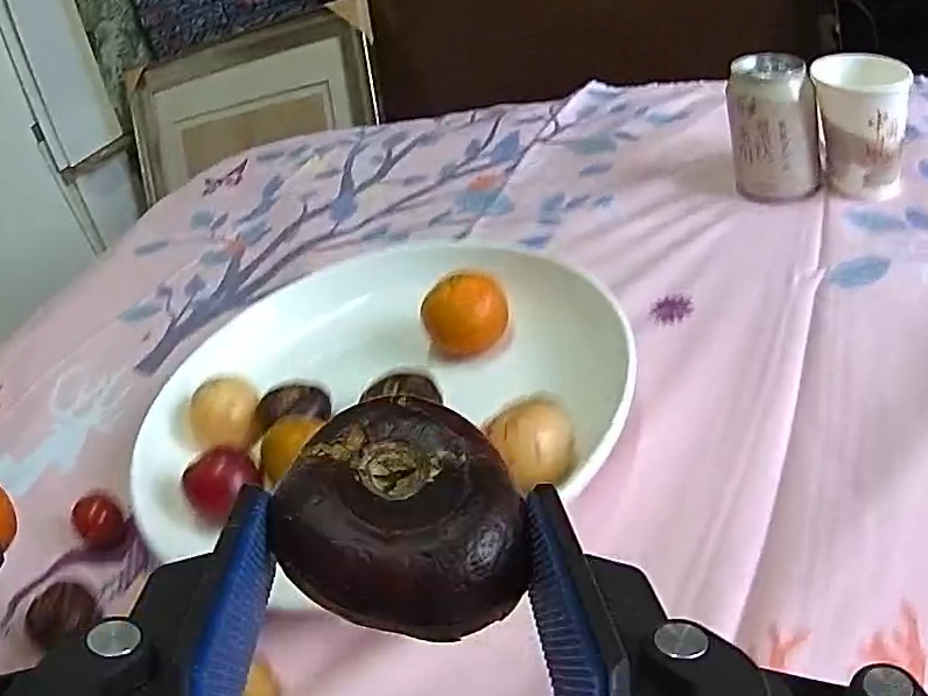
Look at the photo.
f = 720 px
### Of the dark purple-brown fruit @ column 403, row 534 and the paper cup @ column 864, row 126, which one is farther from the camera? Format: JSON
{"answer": "paper cup"}

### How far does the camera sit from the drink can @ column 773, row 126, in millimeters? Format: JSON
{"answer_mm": 413}

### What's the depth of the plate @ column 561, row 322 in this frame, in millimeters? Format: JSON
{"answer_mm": 372}

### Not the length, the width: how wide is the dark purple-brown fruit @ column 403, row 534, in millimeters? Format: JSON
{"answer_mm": 44}

